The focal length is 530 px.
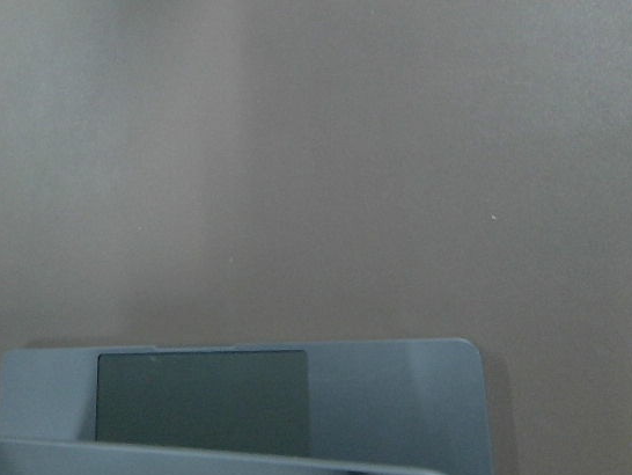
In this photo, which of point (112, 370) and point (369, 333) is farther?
point (112, 370)

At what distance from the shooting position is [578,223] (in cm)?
25.2

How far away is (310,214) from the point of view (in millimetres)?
299

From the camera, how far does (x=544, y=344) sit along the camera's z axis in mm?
250

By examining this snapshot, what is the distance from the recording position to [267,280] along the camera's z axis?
0.993 ft

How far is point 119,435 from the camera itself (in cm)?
31.4

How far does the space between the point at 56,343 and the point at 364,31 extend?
0.28 meters

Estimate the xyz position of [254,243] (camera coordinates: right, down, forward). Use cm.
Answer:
(-3.6, 0.4, 30.9)

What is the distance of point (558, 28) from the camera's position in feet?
0.87

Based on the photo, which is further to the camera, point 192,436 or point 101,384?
point 101,384

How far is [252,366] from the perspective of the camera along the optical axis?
0.29 m

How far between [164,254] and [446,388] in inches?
7.16

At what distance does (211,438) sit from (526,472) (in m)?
0.16

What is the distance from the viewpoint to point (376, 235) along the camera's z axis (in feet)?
0.93

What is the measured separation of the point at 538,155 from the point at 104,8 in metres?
0.31

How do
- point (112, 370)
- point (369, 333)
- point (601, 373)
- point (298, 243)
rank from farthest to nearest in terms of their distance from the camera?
point (112, 370), point (298, 243), point (369, 333), point (601, 373)

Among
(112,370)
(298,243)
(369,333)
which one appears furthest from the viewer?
(112,370)

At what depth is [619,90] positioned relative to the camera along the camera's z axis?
9.96 inches

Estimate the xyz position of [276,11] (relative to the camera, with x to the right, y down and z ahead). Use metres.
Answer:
(-0.025, -0.140, 0.325)

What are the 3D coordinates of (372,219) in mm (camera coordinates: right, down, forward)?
(30, -10, 286)

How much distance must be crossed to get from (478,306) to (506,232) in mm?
38

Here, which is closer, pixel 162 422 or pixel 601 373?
pixel 601 373

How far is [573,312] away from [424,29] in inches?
6.43
